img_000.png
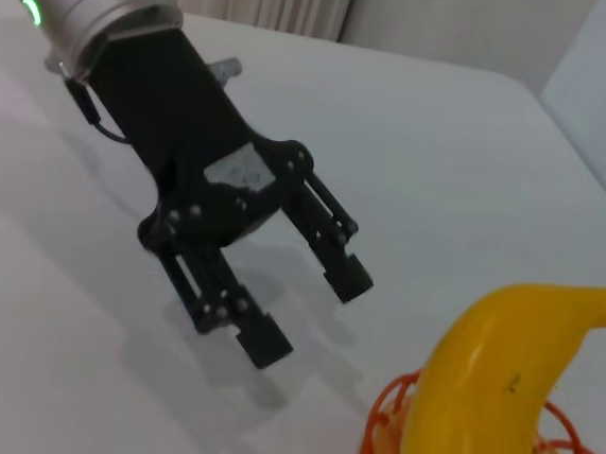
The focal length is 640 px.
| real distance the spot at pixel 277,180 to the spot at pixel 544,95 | 50.5 cm |
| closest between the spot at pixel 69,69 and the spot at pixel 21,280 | the spot at pixel 69,69 |
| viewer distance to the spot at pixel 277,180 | 28.7 cm |
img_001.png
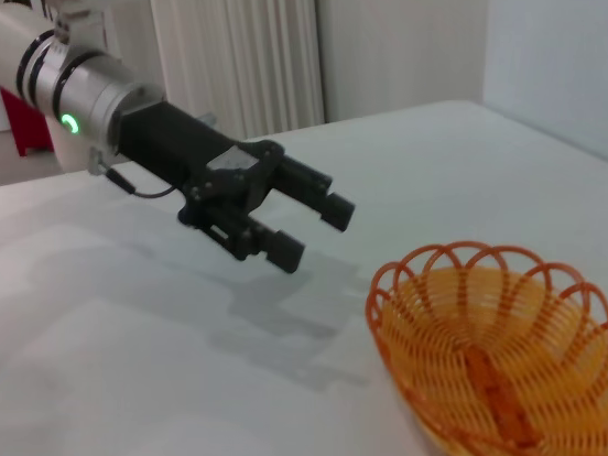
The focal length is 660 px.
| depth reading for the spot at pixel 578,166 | 63.5 cm |
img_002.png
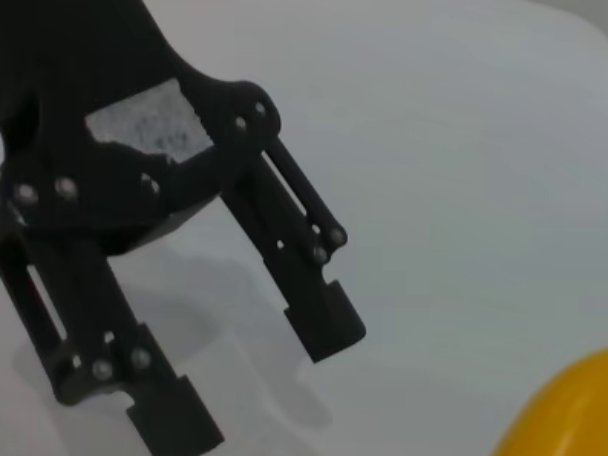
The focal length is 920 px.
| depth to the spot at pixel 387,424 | 33.4 cm |
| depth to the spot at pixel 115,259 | 34.6 cm |
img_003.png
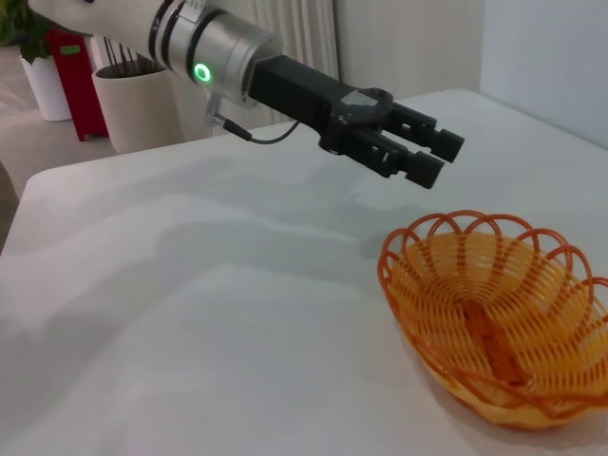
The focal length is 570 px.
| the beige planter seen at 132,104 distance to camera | 210.9 cm |
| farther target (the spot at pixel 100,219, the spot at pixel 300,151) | the spot at pixel 300,151 |
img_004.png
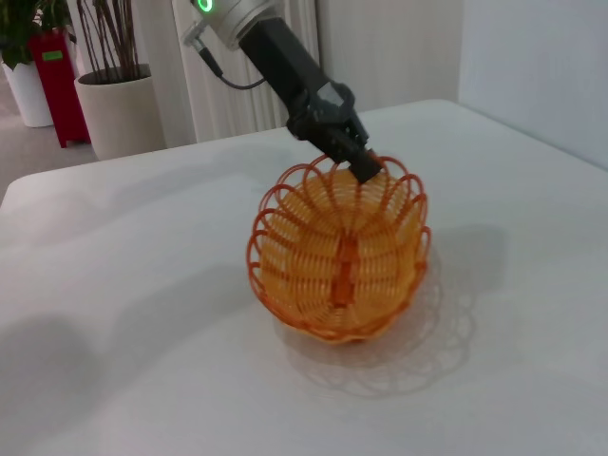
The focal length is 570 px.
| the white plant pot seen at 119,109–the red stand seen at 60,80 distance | 63.7 cm |
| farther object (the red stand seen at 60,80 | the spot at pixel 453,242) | the red stand seen at 60,80 |
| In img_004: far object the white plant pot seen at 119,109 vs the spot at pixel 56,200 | the white plant pot seen at 119,109 |
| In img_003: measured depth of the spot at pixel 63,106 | 291.6 cm |
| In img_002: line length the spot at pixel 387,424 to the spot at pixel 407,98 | 22.5 cm |
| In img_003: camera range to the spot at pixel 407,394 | 33.4 cm |
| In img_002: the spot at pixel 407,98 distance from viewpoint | 50.7 cm |
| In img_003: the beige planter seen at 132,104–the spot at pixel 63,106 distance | 101.3 cm |
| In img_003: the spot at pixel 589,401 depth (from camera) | 26.6 cm |
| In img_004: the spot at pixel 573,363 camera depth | 35.0 cm |
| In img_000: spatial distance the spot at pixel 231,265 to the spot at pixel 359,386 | 10.4 cm |
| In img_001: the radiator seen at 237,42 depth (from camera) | 199.4 cm |
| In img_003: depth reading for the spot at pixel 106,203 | 62.0 cm |
